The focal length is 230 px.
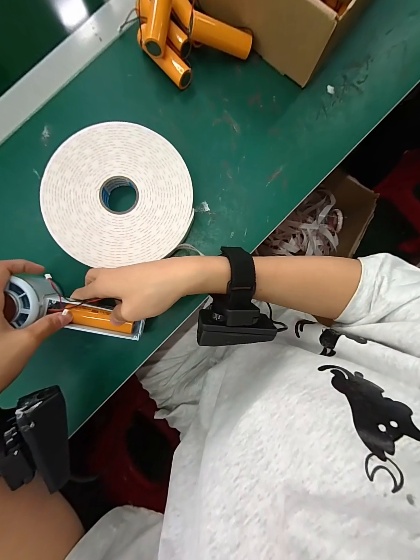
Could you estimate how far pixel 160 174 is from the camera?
255mm

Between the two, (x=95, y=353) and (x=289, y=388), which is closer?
(x=289, y=388)

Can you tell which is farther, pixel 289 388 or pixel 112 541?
pixel 112 541

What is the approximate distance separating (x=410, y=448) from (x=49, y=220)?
1.129ft

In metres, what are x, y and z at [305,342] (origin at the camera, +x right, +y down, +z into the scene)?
(0.113, 0.073, 0.266)

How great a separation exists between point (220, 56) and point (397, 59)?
0.229m

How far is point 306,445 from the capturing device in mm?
157

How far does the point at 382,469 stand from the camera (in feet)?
0.416

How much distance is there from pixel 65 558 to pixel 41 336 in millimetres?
190

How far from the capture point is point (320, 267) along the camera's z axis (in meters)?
0.207

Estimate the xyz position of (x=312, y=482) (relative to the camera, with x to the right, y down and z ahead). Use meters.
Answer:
(0.067, 0.131, 0.147)

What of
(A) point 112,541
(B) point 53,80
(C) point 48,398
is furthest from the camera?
(B) point 53,80

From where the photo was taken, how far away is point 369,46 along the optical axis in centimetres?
28.9

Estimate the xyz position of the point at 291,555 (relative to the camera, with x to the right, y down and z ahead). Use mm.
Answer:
(45, 150, 123)

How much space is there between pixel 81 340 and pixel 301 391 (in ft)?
0.775

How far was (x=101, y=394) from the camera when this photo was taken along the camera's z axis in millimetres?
266

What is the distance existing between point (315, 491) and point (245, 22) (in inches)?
17.49

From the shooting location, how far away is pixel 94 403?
0.268 m

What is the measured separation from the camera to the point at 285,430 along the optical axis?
0.171 meters

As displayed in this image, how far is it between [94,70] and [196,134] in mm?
145

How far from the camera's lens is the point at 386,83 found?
0.291m

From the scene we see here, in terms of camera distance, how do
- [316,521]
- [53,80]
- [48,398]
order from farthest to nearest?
[53,80], [48,398], [316,521]

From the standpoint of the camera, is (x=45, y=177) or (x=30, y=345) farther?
(x=45, y=177)
